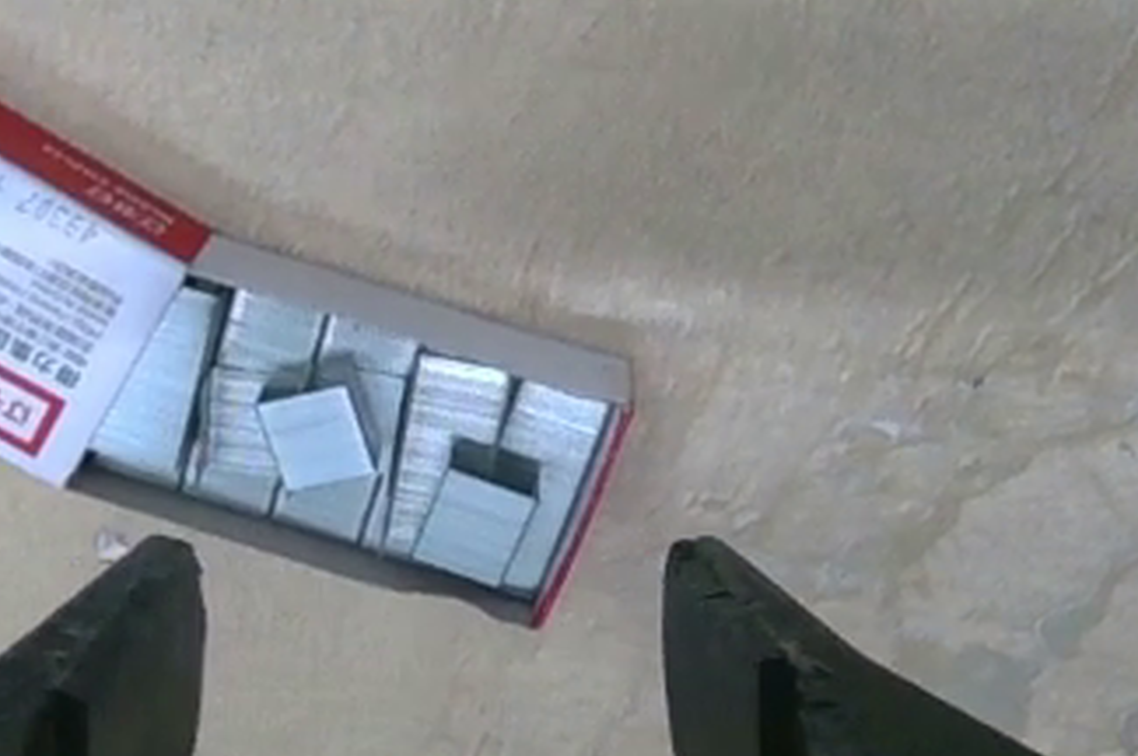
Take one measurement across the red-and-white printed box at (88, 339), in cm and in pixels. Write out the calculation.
Actual size ≈ 4.0 cm
Edge pixels: (26, 471), (156, 195)
Size in the image = √((156 − 26)² + (471 − 195)²) = 305 px
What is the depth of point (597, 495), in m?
0.196
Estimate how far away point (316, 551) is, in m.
0.204
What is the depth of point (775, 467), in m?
0.205
